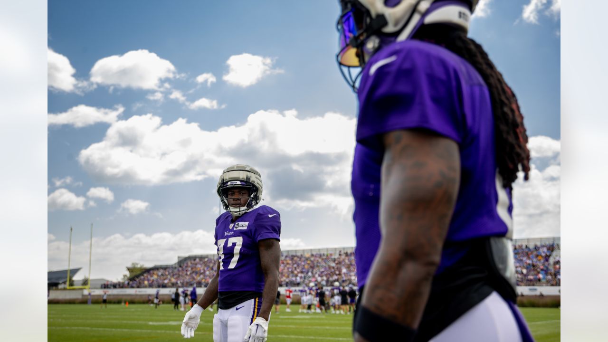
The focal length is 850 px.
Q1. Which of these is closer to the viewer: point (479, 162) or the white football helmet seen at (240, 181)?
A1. point (479, 162)

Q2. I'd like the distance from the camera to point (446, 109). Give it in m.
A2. 3.058

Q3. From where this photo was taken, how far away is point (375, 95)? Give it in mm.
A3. 3066

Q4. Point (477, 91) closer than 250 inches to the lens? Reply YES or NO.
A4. YES

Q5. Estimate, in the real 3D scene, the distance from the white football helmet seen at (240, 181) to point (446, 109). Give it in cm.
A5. 211.7

